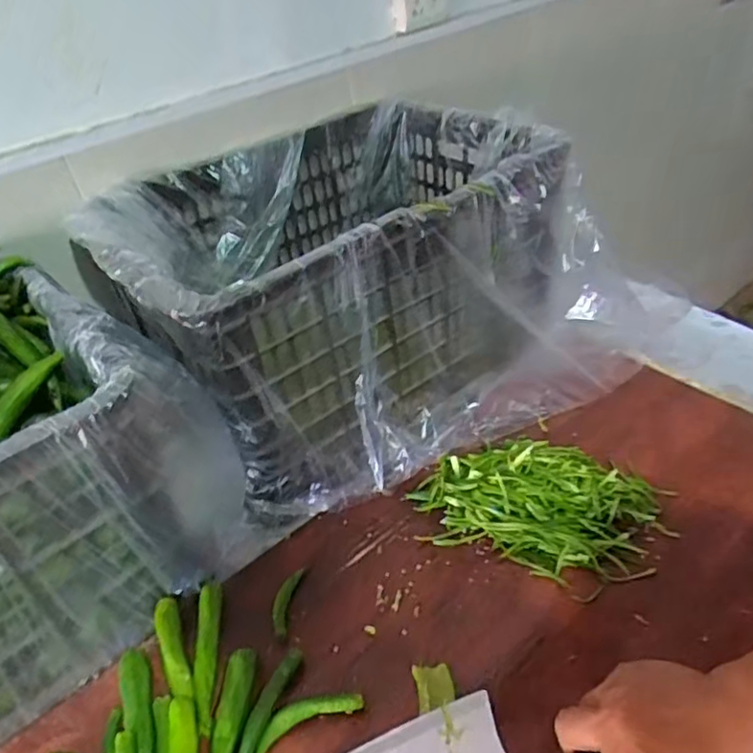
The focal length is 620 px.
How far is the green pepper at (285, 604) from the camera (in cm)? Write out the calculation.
Edges: (301, 568), (280, 640)
Physical size ≈ 7.1 cm
Apparent size = √((301 − 280)² + (640 − 568)²) = 75 px
Depth = focal length × physical size ÷ apparent size = 620 × 7.1 ÷ 75 = 58.7 cm
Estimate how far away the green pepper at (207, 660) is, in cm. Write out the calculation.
Edges: (211, 582), (200, 736)
Physical size ≈ 13.5 cm
Apparent size = √((211 − 200)² + (736 − 582)²) = 154 px
Depth = focal length × physical size ÷ apparent size = 620 × 13.5 ÷ 154 = 54.4 cm
